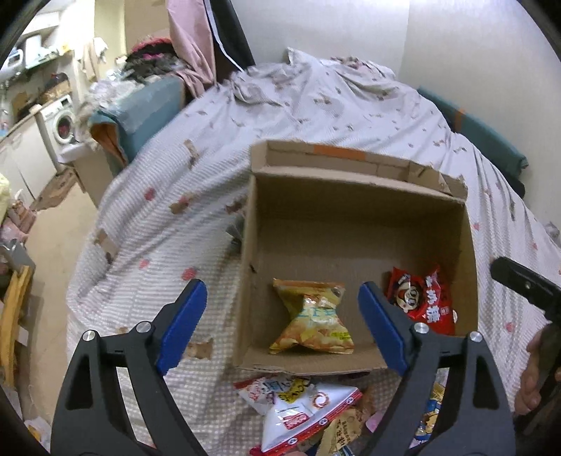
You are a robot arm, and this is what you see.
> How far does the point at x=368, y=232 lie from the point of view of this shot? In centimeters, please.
Roughly 30.0 cm.
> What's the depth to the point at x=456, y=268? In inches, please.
Its depth is about 8.6 in.
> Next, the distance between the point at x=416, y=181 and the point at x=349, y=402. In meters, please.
Best guess: 0.371 m.
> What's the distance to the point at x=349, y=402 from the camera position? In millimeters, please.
Roughly 139 mm.
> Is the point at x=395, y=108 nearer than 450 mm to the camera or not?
nope
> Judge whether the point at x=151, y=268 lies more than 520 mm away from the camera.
nope
